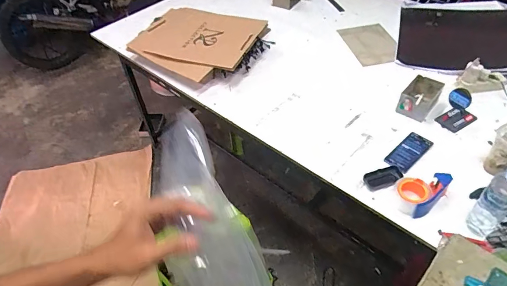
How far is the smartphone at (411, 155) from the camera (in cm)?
107.9
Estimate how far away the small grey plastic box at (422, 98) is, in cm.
119.5
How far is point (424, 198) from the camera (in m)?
0.924
